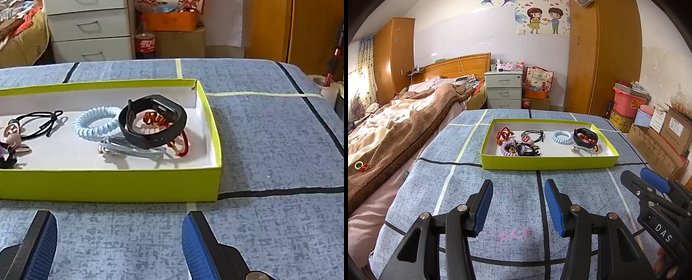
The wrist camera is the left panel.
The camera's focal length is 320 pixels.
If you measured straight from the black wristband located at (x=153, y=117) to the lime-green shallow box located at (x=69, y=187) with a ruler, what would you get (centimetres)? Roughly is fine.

11 centimetres

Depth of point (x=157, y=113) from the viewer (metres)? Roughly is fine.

0.30 metres

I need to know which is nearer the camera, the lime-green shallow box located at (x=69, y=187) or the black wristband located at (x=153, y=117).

the lime-green shallow box

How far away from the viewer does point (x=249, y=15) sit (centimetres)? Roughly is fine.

154 centimetres

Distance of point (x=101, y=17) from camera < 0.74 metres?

no

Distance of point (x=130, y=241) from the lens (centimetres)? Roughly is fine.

20 centimetres

